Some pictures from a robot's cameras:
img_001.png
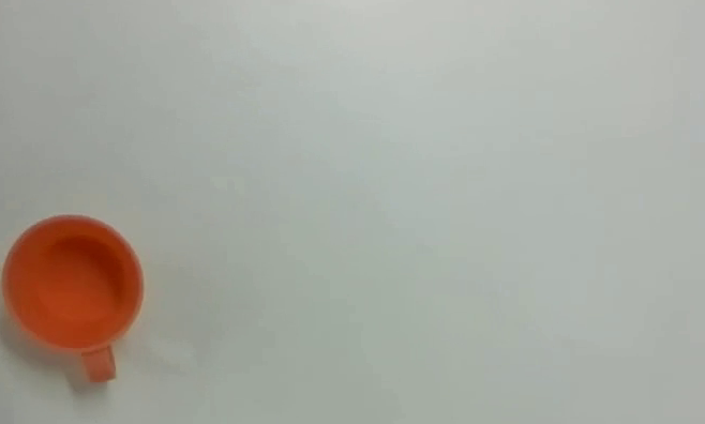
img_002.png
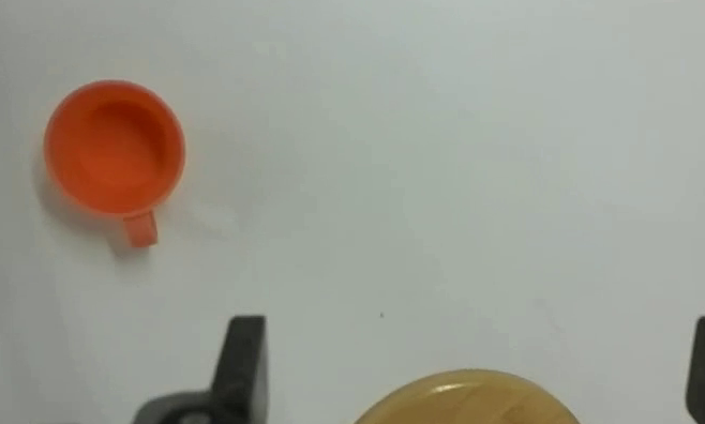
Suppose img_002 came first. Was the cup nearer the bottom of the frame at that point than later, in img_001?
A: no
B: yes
A
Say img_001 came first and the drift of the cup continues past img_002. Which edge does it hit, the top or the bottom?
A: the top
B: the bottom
A
